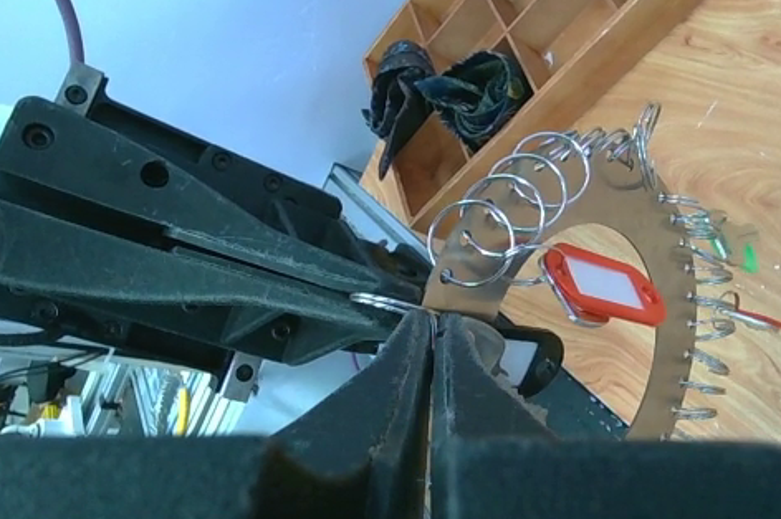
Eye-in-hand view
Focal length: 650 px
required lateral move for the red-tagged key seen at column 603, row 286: Right.
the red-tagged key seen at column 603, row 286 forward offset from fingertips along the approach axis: 2.5 cm.
